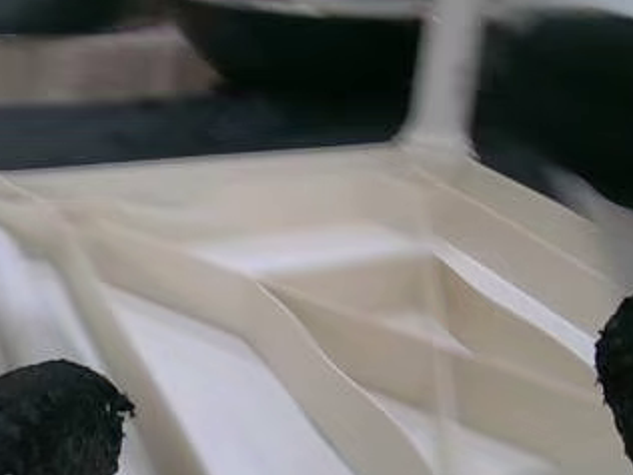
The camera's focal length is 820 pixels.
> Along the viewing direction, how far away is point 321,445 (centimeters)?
29.1 cm.
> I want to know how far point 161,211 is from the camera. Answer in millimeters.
Maybe 467 mm.
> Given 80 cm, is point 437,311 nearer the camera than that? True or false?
true
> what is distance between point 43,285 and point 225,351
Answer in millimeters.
The distance is about 102 mm.
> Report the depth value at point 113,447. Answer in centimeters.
Roughly 9.8 cm from the viewpoint.
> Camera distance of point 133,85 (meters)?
The depth is 1.042 m.
